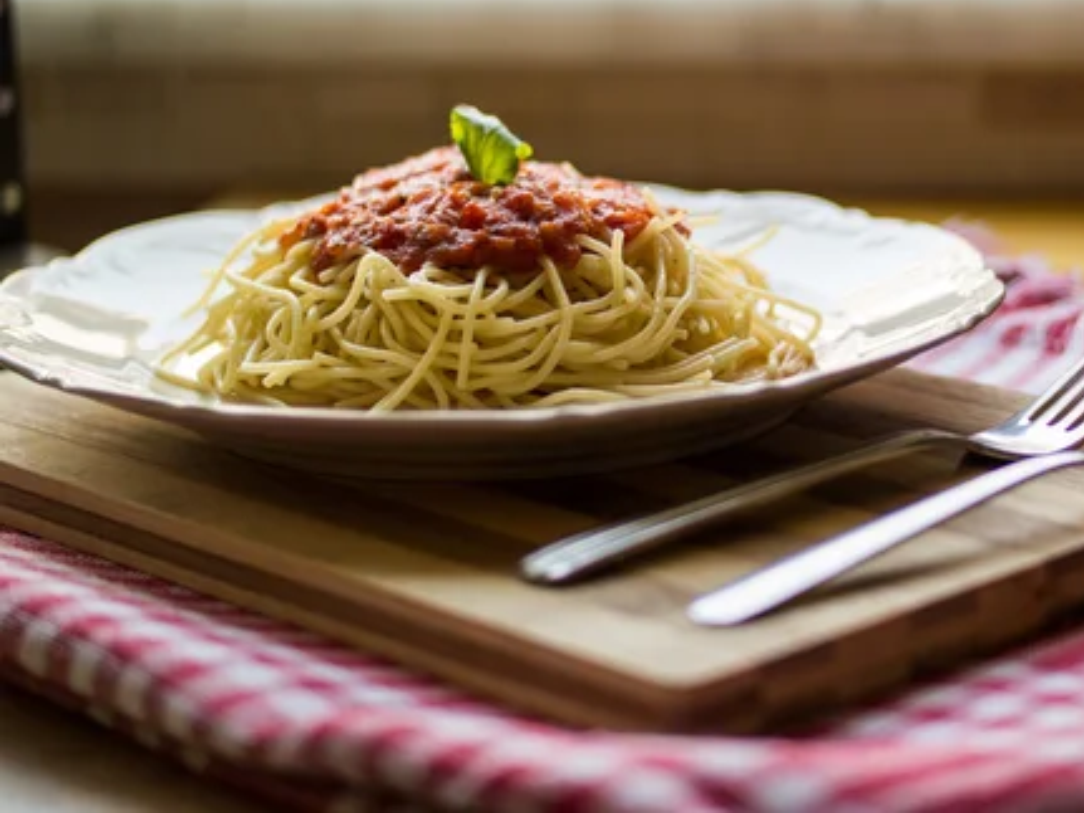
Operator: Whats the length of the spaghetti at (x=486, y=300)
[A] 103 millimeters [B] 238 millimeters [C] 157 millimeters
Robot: C
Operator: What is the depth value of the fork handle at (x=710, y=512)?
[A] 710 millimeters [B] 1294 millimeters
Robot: A
